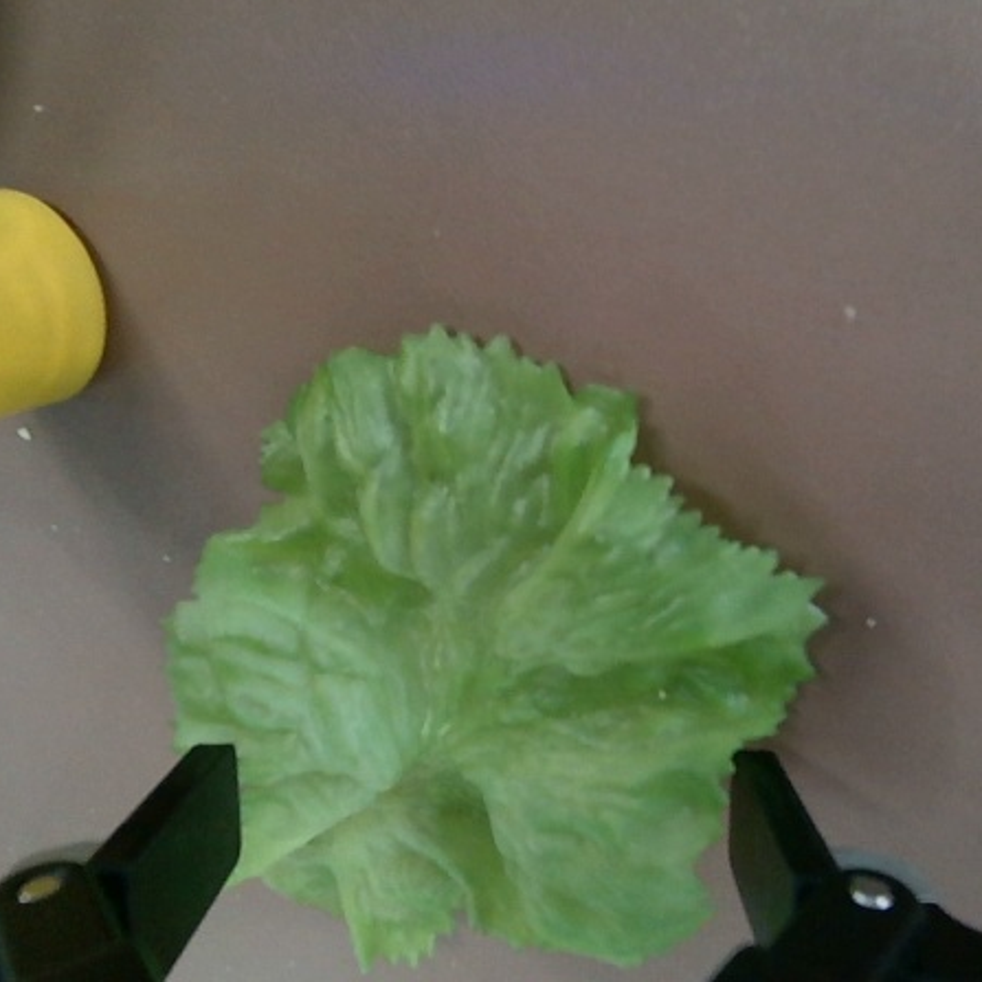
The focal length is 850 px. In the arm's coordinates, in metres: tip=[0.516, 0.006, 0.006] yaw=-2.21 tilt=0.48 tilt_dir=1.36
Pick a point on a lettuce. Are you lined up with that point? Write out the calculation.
Lettuce: pixel (486, 668)
Going straight down, the gripper lands at: (492, 768)
Gap right in the picture ≈ 0.000 m
Gap up in the picture ≈ 0.023 m
Picture right, in the arm's axes = (cos(yaw), sin(yaw)) = (cos(-2.21), sin(-2.21)) = (-0.597, -0.803)
Picture up, in the arm's axes = (-sin(yaw), cos(yaw)) = (0.803, -0.597)
Move = gap right · picture right + gap up · picture up = 0.000 · (-0.597, -0.803) + 0.023 · (0.803, -0.597) = (0.018, -0.014) m
New position = tip + move = (0.516, 0.006) + (0.018, -0.014) = (0.534, -0.008) m
Length of the move = √(0.018² + (-0.014)²) = 0.023 m
Lined up (within 0.02 m)? 0.023 ≥ 0.02, so no
